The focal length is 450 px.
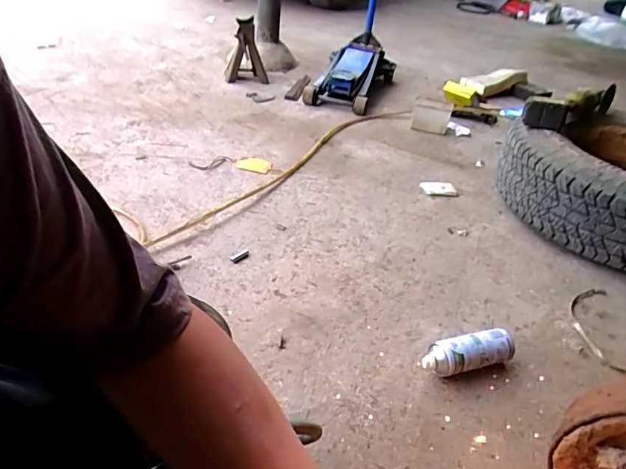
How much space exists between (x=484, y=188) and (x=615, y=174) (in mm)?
378

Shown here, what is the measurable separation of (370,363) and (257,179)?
704 millimetres

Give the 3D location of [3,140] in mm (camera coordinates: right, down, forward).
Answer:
(-151, -46, 226)

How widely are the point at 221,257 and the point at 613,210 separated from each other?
0.905 metres

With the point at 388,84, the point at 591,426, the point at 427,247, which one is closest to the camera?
the point at 591,426

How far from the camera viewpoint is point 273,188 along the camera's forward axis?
1.335m

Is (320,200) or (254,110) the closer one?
(320,200)

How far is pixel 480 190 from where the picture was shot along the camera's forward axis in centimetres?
136.5

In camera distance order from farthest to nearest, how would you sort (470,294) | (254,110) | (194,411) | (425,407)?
(254,110) > (470,294) > (425,407) > (194,411)

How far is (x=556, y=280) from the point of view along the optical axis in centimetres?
108.8

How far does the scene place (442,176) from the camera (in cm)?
145.4

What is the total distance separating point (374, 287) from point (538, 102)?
0.666 m

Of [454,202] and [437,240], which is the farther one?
[454,202]

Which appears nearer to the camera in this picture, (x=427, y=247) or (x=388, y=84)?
(x=427, y=247)

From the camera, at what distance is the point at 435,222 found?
1245 mm

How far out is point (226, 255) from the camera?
3.512 ft

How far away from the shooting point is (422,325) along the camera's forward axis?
3.121ft

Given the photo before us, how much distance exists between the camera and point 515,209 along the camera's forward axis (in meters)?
1.247

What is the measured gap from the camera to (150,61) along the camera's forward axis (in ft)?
6.533

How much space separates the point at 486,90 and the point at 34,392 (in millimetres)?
2087

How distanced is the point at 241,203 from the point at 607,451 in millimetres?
961

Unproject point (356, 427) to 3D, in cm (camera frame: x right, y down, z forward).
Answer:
(7.2, 32.4, 76.1)

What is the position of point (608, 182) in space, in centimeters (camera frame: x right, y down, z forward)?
(67.8, -12.0, 102.4)
